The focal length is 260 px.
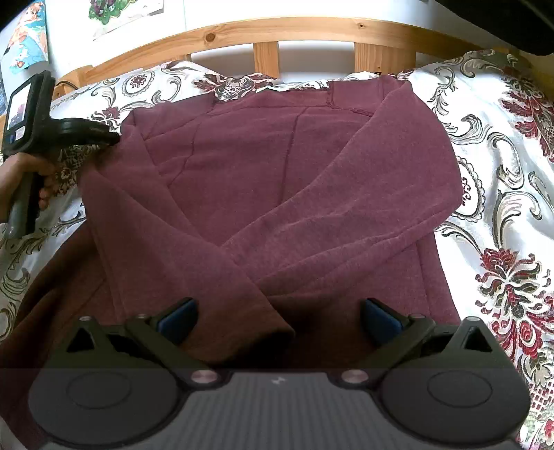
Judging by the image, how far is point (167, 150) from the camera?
0.947ft

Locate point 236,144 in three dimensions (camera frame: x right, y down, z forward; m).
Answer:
(-0.048, -0.107, 0.267)

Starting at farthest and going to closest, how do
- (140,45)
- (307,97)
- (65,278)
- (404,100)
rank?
(140,45), (307,97), (404,100), (65,278)

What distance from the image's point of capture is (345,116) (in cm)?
26.5

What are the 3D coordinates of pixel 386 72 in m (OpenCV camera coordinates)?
(0.199, -0.316, 0.374)

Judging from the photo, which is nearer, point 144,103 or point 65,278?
point 65,278

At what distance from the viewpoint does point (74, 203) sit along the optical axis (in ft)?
0.856

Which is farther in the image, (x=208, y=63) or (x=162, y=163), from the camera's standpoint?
(x=208, y=63)

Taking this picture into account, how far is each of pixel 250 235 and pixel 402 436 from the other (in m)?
0.165

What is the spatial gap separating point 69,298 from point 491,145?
0.432m

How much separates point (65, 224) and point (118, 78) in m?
0.345

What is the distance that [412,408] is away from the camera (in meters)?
0.040

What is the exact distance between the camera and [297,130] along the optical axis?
10.30 inches

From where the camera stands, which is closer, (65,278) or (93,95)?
(65,278)

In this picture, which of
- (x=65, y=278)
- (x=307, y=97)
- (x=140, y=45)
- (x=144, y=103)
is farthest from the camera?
(x=140, y=45)

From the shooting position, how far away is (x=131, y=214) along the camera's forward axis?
0.189m

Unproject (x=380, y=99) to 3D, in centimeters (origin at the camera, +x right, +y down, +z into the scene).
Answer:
(12.8, -18.3, 27.5)

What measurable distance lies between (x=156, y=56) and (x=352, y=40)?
1.316 ft

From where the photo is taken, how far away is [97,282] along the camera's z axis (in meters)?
0.174

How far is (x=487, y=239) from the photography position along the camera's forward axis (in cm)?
16.9

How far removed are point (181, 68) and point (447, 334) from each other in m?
0.562

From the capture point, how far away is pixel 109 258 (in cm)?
17.4

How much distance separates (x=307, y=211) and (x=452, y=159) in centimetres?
15.7
